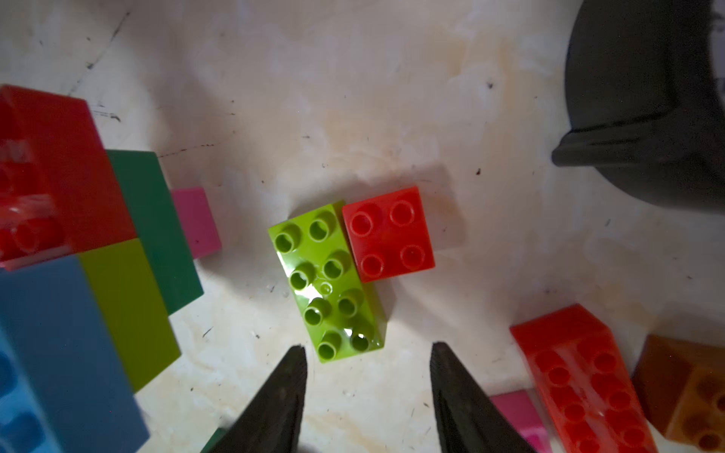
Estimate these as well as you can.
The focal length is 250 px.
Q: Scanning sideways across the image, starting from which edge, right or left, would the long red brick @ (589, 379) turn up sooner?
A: Right.
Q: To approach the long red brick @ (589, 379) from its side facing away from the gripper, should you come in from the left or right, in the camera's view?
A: Right.
